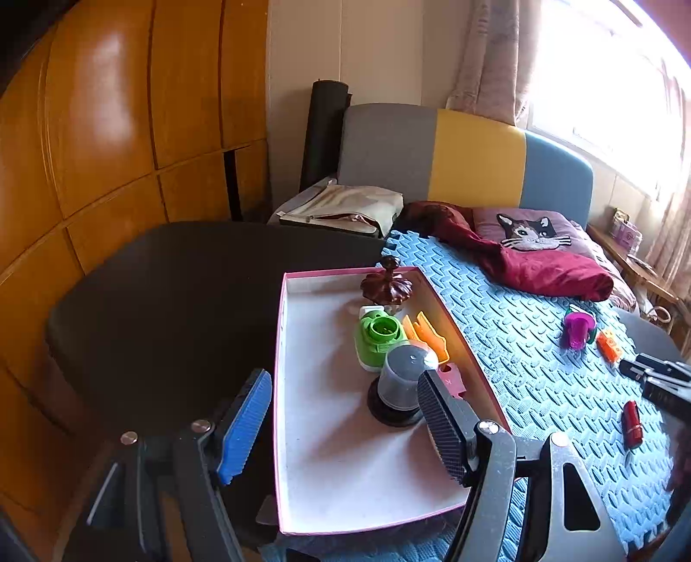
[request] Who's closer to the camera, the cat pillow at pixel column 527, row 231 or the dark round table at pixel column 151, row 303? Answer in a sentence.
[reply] Depth-wise, of the cat pillow at pixel column 527, row 231 and the dark round table at pixel column 151, row 303, the nearer is the dark round table.
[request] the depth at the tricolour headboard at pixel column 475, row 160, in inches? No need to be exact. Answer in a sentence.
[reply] Relative to the camera, the tricolour headboard at pixel column 475, row 160 sits at a depth of 32 in.
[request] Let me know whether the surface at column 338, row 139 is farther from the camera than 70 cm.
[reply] Yes
